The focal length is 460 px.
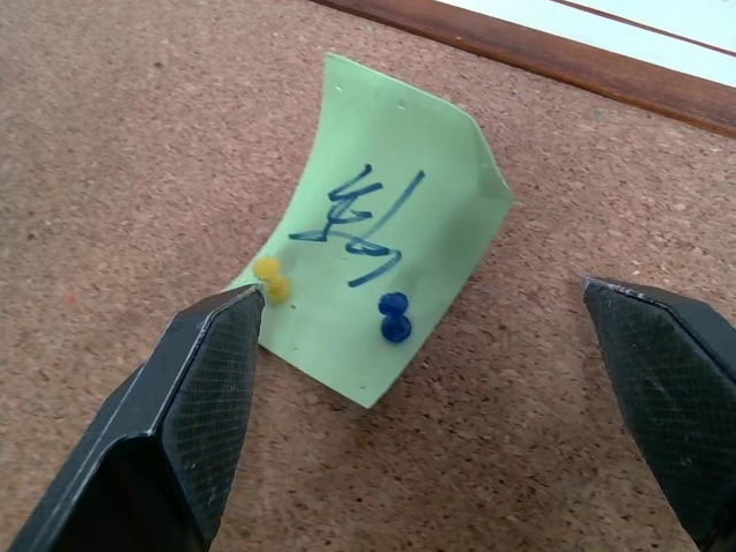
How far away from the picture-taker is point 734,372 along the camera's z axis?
6.1 centimetres

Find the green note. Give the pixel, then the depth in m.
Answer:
(387, 247), 0.121 m

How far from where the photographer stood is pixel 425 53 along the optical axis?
15.9 centimetres

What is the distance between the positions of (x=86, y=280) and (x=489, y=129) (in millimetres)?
125

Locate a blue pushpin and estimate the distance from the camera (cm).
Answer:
(392, 321), 10.9 cm

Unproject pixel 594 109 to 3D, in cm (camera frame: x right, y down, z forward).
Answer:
(7.1, -5.2, 14.1)

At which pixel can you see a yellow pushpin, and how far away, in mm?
(270,278), 114 mm

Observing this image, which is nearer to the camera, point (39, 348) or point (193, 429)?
point (193, 429)

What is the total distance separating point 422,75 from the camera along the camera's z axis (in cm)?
15.4

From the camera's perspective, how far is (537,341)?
10.8 cm

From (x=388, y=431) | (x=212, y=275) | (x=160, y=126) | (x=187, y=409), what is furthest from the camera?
(x=160, y=126)

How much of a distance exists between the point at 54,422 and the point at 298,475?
0.199 ft

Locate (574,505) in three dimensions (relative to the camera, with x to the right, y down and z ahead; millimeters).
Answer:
(42, 47, 92)

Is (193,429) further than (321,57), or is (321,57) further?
(321,57)

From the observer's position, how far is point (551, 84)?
0.484 ft

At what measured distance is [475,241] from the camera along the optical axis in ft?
0.40

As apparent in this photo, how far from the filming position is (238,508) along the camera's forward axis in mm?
95

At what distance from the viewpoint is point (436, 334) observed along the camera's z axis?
0.361 feet

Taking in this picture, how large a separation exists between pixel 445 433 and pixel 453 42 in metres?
0.13

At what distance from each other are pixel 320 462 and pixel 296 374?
0.82 inches
